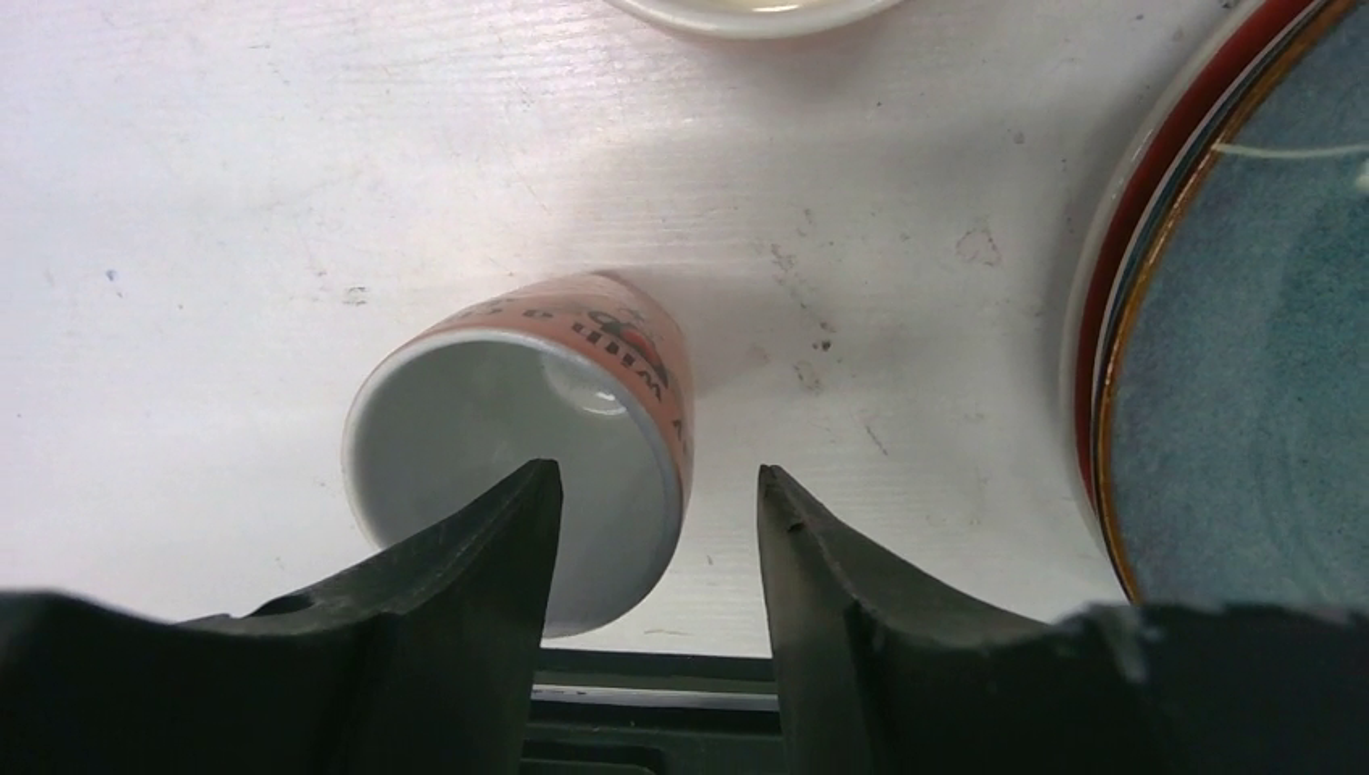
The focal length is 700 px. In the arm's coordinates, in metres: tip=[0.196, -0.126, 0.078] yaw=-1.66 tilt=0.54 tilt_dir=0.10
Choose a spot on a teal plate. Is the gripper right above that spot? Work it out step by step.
Teal plate: pixel (1234, 412)
Going straight down, the gripper lands at: (686, 388)
Error right in the image ≈ 0.128 m
Error up in the image ≈ 0.010 m (as if seen from straight overhead; perspective puts the point's pixel below the landing spot)
Image right, in the arm's axes = (cos(yaw), sin(yaw)) = (cos(-1.66), sin(-1.66)) = (-0.089, -0.996)
Image up, in the arm's axes = (-sin(yaw), cos(yaw)) = (0.996, -0.089)
Move = error right × image right + error up × image up = 0.128 × (-0.089, -0.996) + 0.010 × (0.996, -0.089) = (-0.001, -0.128) m
Target = tip + move = (0.196, -0.126) + (-0.001, -0.128) = (0.195, -0.254) m
Distance to move = √((-0.001)² + (-0.128)²) = 0.128 m
Lined up (within 0.02 m)? 0.128 ≥ 0.02, so no
